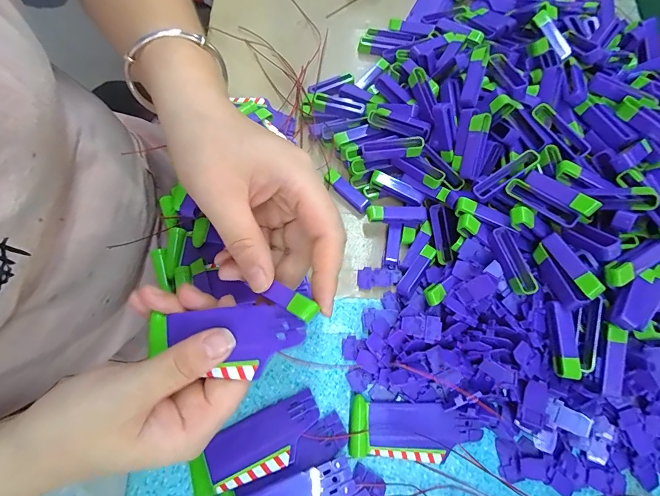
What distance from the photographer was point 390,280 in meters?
0.280

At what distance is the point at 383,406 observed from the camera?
0.247 m

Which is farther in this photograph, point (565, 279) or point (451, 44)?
point (451, 44)

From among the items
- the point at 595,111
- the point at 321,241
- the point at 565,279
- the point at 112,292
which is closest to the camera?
the point at 321,241

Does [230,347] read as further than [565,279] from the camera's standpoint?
No

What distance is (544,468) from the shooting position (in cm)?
23.6

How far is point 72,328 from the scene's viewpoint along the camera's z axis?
27.3cm

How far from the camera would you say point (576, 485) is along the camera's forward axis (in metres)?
0.235

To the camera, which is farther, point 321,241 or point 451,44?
point 451,44

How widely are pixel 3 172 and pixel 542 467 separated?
36.5 centimetres

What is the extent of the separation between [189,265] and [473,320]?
0.654 feet

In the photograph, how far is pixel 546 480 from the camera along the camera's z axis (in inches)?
9.21

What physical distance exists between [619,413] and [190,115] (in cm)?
32.0

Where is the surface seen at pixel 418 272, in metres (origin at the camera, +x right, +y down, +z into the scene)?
(0.067, 0.019, 0.276)

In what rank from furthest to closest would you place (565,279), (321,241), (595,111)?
(595,111)
(565,279)
(321,241)

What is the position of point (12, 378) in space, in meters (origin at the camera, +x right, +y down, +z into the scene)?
(-0.229, 0.094, 0.261)

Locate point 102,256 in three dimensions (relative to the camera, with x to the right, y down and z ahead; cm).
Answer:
(-17.9, 0.7, 28.3)

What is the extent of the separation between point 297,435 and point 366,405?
0.164 feet

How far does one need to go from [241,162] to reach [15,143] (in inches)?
4.84

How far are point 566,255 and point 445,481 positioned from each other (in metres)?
0.167

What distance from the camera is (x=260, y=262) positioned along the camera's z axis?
188 mm

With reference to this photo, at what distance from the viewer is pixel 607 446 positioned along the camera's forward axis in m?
0.238

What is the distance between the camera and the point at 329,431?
0.802 ft
